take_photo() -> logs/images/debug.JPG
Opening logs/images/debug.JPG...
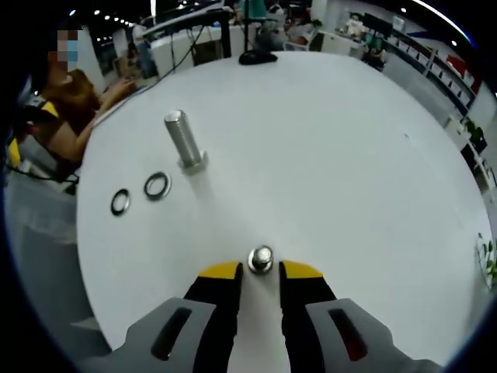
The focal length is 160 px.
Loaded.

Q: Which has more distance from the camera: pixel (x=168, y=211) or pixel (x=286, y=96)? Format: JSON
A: {"value": "pixel (x=286, y=96)"}
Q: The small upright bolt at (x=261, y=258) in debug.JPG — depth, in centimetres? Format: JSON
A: {"value_cm": 12.1}
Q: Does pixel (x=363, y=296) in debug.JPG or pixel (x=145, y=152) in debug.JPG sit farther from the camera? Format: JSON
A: {"value": "pixel (x=145, y=152) in debug.JPG"}
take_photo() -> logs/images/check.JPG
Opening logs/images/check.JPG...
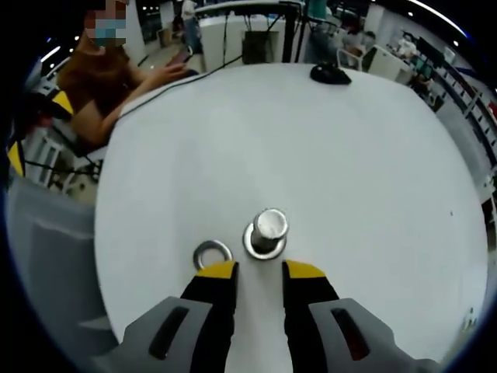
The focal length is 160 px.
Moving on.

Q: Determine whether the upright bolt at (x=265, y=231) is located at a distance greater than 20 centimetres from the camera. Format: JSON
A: {"value": false}
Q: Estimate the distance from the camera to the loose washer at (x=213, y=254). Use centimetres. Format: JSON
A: {"value_cm": 13.6}
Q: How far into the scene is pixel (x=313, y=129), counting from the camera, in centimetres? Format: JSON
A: {"value_cm": 20.5}
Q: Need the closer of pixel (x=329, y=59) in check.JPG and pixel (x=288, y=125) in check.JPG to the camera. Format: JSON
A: {"value": "pixel (x=288, y=125) in check.JPG"}
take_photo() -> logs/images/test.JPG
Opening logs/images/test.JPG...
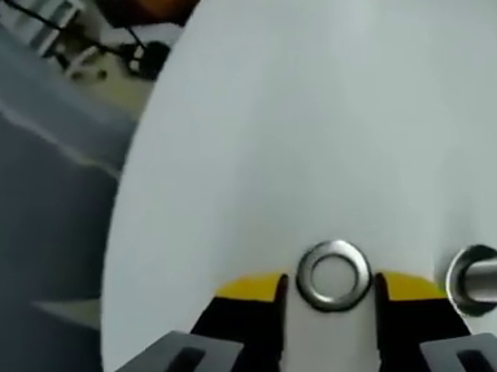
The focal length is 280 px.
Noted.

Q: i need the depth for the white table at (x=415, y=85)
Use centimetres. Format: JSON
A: {"value_cm": 14.5}
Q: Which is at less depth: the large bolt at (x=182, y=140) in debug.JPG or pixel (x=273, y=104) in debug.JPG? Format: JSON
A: {"value": "large bolt at (x=182, y=140) in debug.JPG"}
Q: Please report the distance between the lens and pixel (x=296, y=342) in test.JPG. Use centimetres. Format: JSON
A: {"value_cm": 11.8}
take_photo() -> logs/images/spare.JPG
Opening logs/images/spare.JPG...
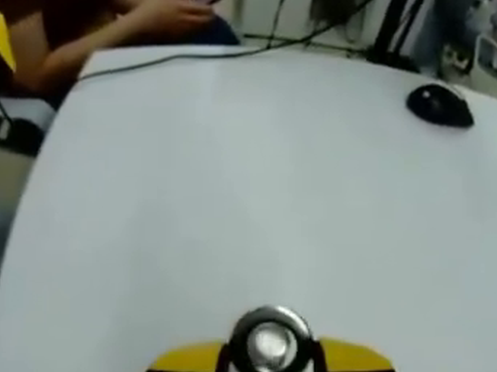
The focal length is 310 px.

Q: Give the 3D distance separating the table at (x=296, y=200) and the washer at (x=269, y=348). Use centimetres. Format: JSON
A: {"value_cm": 14.8}
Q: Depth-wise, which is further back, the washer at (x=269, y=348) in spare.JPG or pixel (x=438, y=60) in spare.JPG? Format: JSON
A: {"value": "pixel (x=438, y=60) in spare.JPG"}
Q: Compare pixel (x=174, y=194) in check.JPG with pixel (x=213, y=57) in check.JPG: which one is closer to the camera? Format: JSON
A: {"value": "pixel (x=174, y=194) in check.JPG"}
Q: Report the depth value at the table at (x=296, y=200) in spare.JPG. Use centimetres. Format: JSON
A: {"value_cm": 25.5}
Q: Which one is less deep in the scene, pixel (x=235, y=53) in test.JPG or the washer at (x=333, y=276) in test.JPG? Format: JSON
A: {"value": "washer at (x=333, y=276) in test.JPG"}
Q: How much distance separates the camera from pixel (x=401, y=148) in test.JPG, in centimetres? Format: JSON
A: {"value_cm": 13.4}
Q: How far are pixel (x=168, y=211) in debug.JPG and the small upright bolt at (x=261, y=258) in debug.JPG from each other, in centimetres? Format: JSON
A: {"value_cm": 9.8}
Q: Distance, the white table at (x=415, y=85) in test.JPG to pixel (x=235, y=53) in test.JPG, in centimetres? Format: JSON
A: {"value_cm": 13.6}
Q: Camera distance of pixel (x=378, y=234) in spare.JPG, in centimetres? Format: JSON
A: {"value_cm": 24.2}
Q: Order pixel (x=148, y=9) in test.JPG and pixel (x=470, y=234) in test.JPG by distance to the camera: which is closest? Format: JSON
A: {"value": "pixel (x=470, y=234) in test.JPG"}
